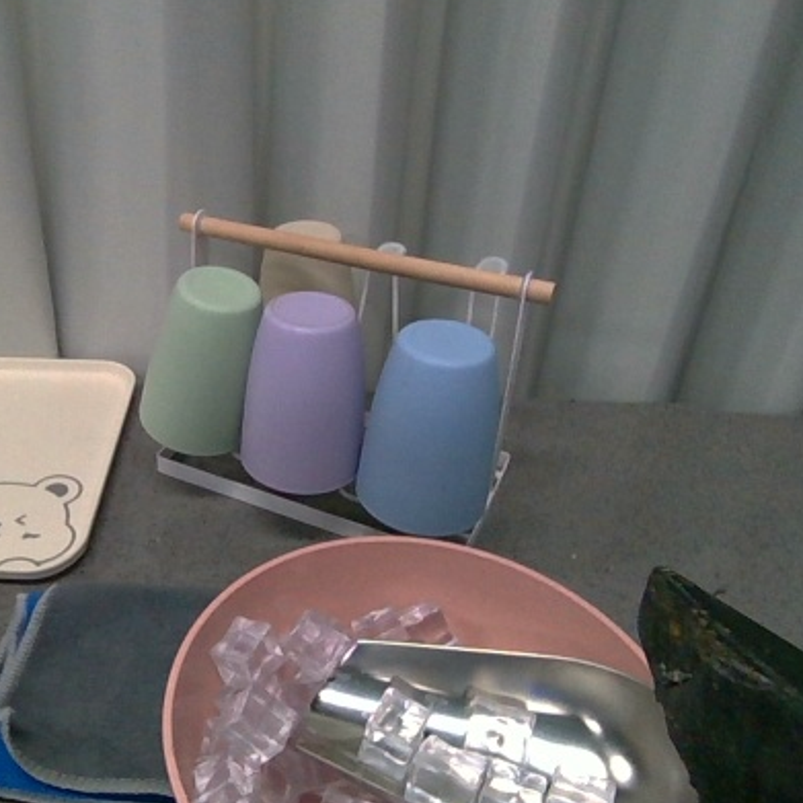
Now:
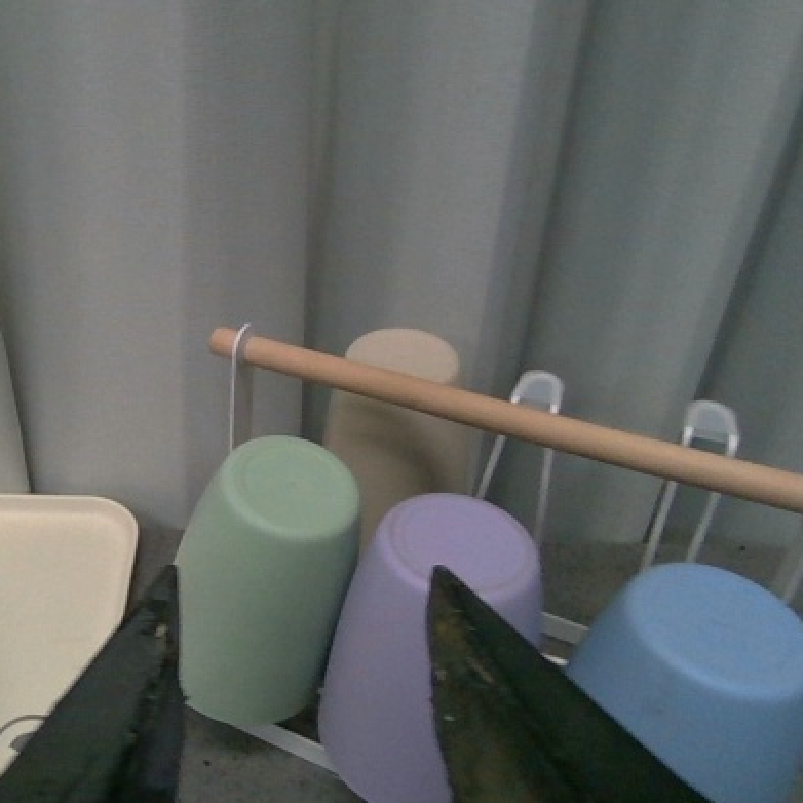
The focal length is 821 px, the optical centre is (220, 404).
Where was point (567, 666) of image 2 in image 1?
[375, 384]
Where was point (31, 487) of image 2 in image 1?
[60, 354]
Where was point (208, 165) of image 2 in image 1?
[182, 110]
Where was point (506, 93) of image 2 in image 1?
[375, 64]
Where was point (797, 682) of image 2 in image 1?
[476, 360]
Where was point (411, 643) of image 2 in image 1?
[281, 363]
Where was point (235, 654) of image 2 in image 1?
[187, 398]
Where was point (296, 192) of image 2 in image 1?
[243, 132]
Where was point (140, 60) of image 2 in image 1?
[138, 41]
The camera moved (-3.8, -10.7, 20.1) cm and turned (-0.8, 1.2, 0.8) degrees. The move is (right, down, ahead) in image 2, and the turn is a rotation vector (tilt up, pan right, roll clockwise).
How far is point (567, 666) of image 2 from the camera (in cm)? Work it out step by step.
In image 1: (375, 384)
Lens distortion: small
With the camera's turn undone = (375, 384) rotated by (0.8, -1.2, -0.8) degrees = (357, 371)
Parallax in y = 371 - 666 = -295 px
Pixels from centre = 371 - 404 = -33 px
Depth = (focal length * move down - pixels from centre * move ahead) / parallax = (821 * (-10.7) - (-33) * 20.1) / (-295) = (-8784.7 - (-663.3)) / (-295) = -8121.4 / (-295) = 27.5 cm
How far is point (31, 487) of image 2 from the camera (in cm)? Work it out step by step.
In image 1: (60, 354)
Lens distortion: small
With the camera's turn undone = (60, 354) rotated by (0.8, -1.2, -0.8) degrees = (41, 345)
Parallax in y = 345 - 487 = -142 px
Pixels from centre = 345 - 404 = -59 px
Depth = (focal length * move down - pixels from centre * move ahead) / parallax = (821 * (-10.7) - (-59) * 20.1) / (-142) = (-8784.7 - (-1185.9)) / (-142) = -7598.8 / (-142) = 53.5 cm
